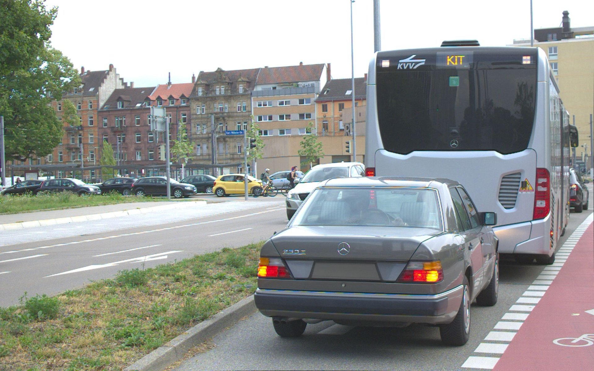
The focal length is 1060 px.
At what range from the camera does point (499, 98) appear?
1405cm

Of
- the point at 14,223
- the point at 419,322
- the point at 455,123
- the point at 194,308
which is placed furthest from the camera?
the point at 14,223

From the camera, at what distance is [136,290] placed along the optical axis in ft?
41.6

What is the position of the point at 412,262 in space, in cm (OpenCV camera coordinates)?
(90, 61, 816)

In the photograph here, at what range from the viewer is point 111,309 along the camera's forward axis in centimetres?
1097

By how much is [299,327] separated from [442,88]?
19.9 ft

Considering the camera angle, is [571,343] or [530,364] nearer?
[530,364]

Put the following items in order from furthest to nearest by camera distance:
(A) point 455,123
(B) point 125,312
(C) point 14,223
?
(C) point 14,223 → (A) point 455,123 → (B) point 125,312

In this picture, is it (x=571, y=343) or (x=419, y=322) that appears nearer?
(x=419, y=322)

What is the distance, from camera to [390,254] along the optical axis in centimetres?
820

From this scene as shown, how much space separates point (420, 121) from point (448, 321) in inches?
254

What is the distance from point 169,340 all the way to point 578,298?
612cm

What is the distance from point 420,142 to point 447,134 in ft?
1.27

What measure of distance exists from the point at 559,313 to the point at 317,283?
4.04 metres

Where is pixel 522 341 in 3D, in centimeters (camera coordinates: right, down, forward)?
(204, 142, 951)

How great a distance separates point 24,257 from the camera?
20.1 m

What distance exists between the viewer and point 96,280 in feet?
49.4

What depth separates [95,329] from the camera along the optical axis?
9500 mm

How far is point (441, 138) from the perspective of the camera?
14.3 metres

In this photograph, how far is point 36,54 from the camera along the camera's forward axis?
4105 cm

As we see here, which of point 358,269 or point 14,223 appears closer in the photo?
point 358,269

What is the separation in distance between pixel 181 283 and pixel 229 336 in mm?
3958

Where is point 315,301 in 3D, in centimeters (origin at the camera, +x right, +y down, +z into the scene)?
(16, 93, 833)
